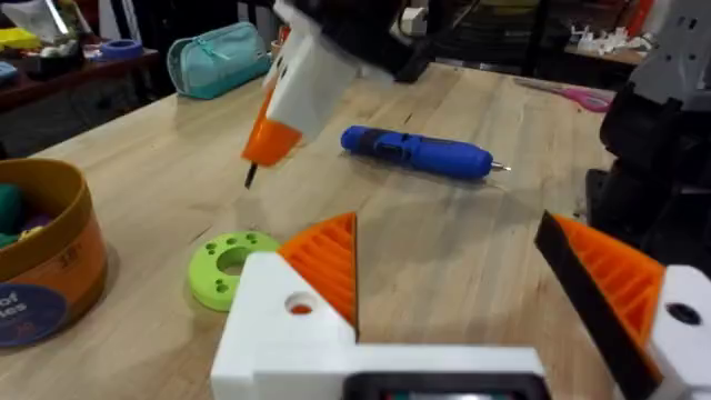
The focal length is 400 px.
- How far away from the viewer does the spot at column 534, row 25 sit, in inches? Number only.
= 63.8
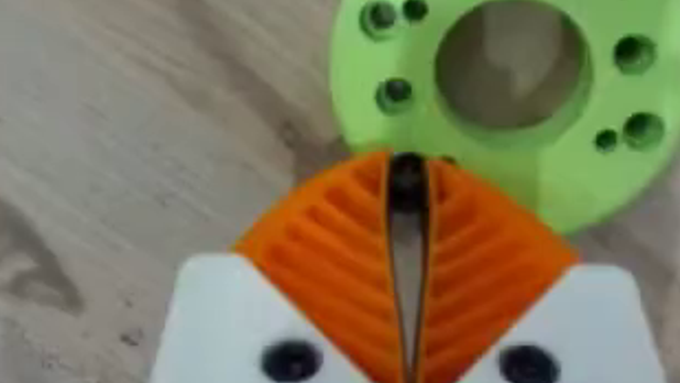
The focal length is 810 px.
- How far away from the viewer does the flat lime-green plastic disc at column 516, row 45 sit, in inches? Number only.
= 8.1
